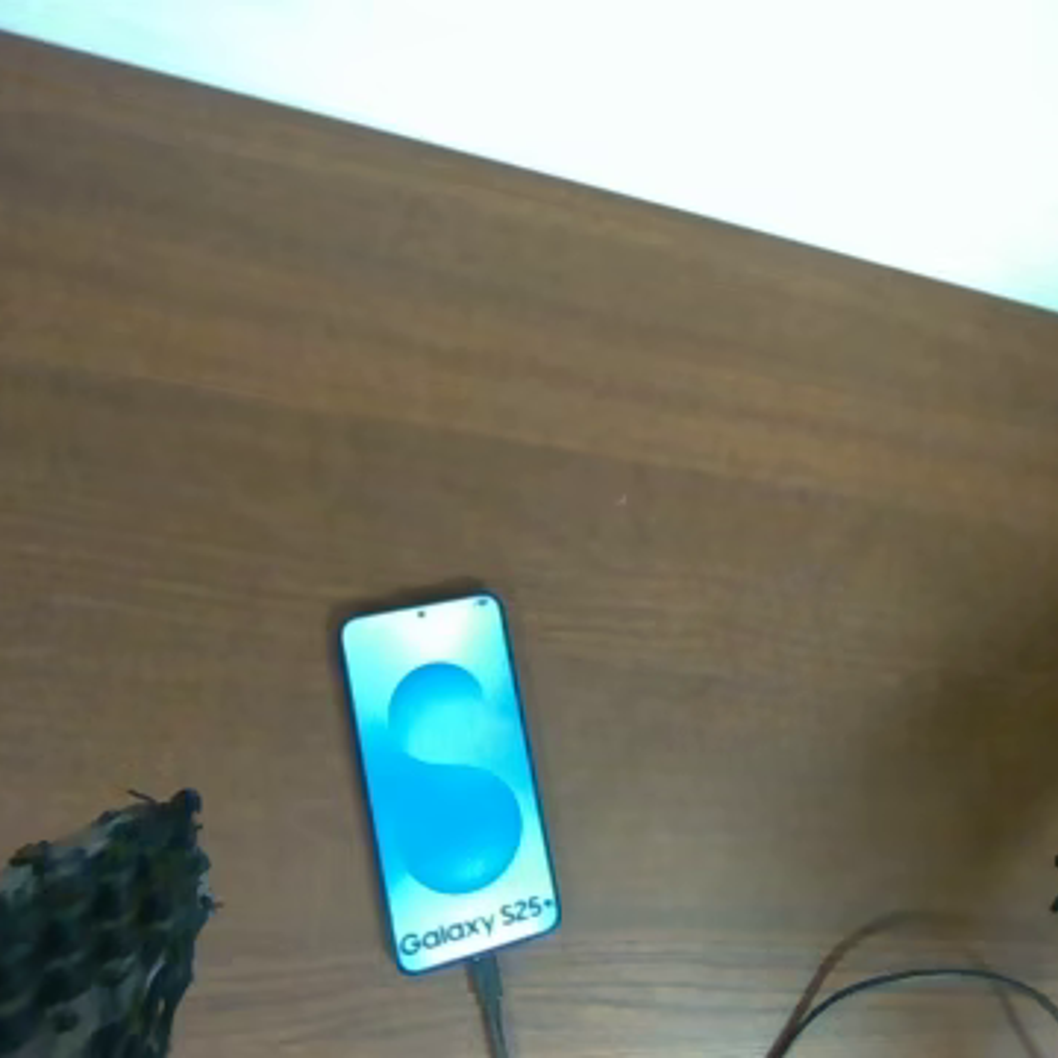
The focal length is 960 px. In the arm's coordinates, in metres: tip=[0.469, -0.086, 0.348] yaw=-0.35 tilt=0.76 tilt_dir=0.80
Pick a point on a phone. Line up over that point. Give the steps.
Phone: at (436, 706)
Where the gripper would land: (356, 773)
Error right in the picture: about 0.032 m
Error up in the picture: about 0.030 m
Picture right, in the arm's axes = (cos(yaw), sin(yaw)) = (cos(-0.35), sin(-0.35)) = (0.939, -0.343)
Picture up, in the arm's axes = (-sin(yaw), cos(yaw)) = (0.343, 0.939)
Move = error right * picture right + error up * picture up = 0.032 * (0.939, -0.343) + 0.030 * (0.343, 0.939) = (0.040, 0.017) m
Goal = tip + move = (0.469, -0.086) + (0.040, 0.017) = (0.509, -0.069) m
Length of the move = sqrt(0.040^2 + 0.017^2) = 0.043 m
Lined up before moving (within 0.02 m)? 0.043 >= 0.02, so no
